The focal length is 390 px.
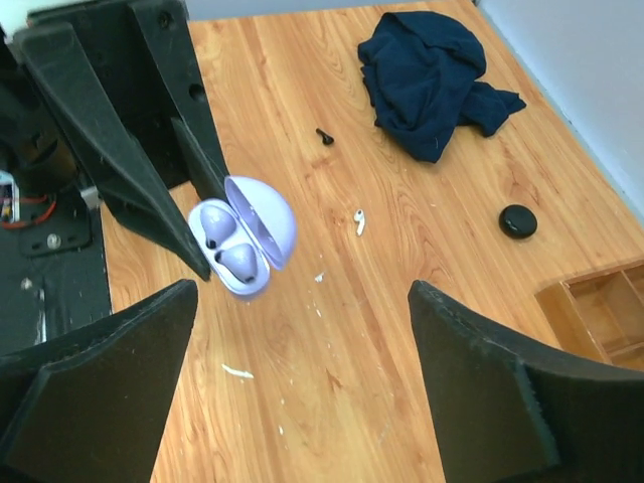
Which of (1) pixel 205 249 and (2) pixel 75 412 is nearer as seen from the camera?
(2) pixel 75 412

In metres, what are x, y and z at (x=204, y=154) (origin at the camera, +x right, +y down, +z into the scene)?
(-0.055, -0.041, 0.188)

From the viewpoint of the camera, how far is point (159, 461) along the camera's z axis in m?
0.356

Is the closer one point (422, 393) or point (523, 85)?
point (422, 393)

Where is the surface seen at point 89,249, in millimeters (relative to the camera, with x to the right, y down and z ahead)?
(-258, 11, 436)

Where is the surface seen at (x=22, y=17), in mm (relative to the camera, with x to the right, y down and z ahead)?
(-125, -93, 163)

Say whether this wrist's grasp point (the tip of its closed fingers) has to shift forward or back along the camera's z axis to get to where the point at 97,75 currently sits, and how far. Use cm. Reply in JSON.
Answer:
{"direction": "forward", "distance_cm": 3.0}

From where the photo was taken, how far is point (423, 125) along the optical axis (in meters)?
0.520

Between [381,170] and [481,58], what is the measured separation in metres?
0.238

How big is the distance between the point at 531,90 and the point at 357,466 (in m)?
0.649

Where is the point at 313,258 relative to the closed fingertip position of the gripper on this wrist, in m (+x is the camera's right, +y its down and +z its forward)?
(0.000, 0.003, 0.320)

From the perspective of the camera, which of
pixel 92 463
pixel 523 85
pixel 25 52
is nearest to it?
pixel 92 463

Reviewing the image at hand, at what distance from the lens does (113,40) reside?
0.576 ft

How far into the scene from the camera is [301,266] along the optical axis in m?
0.462

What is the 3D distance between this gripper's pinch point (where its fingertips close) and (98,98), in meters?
0.120

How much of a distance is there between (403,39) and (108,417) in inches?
26.15

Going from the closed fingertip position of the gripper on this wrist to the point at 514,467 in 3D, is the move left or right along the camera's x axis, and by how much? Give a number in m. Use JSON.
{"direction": "right", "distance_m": 0.044}

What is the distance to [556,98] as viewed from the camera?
67.1 centimetres

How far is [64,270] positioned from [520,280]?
1.761 feet

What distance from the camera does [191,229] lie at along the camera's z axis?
0.173 metres

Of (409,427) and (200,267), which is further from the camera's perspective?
(409,427)

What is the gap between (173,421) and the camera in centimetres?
37.2

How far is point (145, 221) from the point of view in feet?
0.672

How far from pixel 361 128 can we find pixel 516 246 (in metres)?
0.270

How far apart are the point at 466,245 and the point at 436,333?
1.370 ft

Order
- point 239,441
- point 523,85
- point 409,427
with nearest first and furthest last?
point 239,441, point 409,427, point 523,85

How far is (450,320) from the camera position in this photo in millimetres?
106
